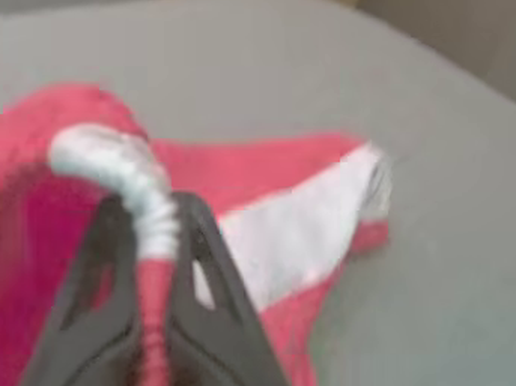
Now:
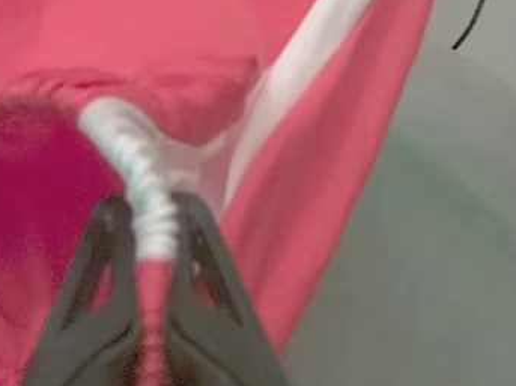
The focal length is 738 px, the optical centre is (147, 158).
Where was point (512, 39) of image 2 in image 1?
out of view
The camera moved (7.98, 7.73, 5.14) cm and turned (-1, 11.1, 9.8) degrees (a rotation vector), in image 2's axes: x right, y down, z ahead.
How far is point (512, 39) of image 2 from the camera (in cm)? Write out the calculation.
Match in image 1: out of view, so can't triangulate
Depth by eye ~ 103.6 cm
